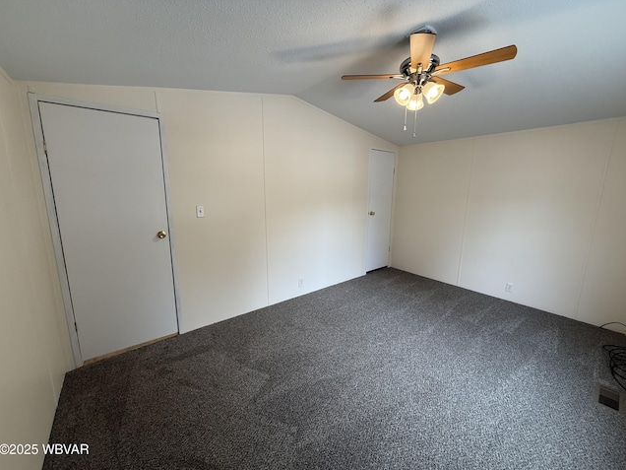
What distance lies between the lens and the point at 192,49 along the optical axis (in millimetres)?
1616

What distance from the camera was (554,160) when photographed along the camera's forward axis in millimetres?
2696

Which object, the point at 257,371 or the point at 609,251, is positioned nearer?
the point at 257,371

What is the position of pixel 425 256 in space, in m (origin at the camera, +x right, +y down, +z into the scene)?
(1.86, 0.36, 3.99)

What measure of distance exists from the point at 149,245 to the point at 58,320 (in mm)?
803

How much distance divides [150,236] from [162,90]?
4.19 feet

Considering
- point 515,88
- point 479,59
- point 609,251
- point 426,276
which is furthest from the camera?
point 426,276

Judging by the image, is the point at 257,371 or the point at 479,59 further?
the point at 257,371

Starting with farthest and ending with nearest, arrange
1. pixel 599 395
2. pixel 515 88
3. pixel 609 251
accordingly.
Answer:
pixel 609 251 > pixel 515 88 > pixel 599 395

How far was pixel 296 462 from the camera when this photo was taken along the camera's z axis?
4.24 ft

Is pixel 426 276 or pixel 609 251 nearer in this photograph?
pixel 609 251

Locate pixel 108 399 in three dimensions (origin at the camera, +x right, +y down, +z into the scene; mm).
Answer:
(-1413, 1138, 1679)

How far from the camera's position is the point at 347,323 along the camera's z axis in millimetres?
2654

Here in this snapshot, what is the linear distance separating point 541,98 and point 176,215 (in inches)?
138

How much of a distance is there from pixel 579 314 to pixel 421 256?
72.8 inches

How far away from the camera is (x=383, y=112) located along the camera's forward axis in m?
2.90

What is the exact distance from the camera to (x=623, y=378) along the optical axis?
74.0 inches

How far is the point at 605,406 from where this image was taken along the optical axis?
5.36 feet

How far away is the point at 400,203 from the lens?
4256mm

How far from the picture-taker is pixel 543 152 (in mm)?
2754

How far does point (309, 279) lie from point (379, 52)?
2.56 metres

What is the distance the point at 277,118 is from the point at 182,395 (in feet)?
8.80

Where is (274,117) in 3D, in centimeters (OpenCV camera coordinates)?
(-43, -130, 269)
